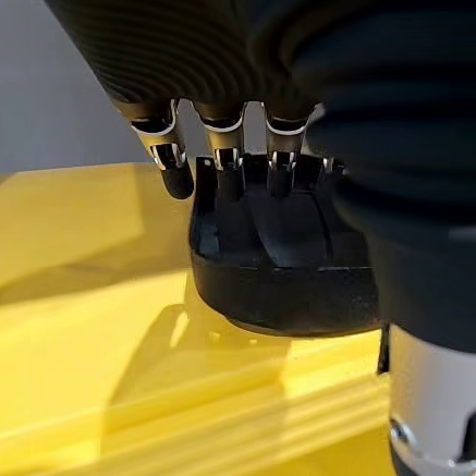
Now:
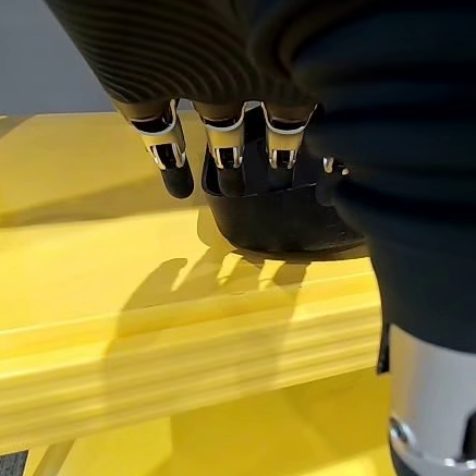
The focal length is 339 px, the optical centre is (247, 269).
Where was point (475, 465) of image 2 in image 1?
on the gripper
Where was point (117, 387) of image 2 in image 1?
out of view
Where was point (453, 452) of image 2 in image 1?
on the gripper
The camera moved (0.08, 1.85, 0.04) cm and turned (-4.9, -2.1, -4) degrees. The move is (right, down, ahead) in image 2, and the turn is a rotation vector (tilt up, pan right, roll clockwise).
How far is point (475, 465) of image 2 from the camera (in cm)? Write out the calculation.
In image 1: it moves with the camera, so can't triangulate
Depth ≈ 6.9 cm
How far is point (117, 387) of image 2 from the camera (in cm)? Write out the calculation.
In image 1: out of view, so can't triangulate
Depth ≈ 12.5 cm
